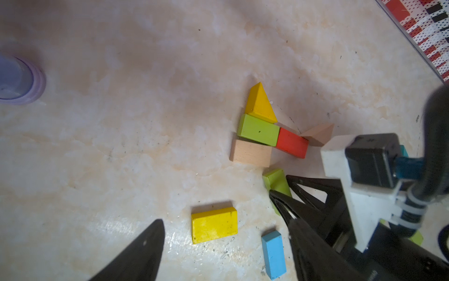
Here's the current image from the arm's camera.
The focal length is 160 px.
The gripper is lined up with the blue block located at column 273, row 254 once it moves 7 centimetres right and 16 centimetres down.
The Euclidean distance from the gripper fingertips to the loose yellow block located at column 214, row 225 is 12 centimetres.
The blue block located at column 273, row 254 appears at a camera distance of 23 centimetres.
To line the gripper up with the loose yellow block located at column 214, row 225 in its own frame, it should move 2 centimetres left and 10 centimetres down.
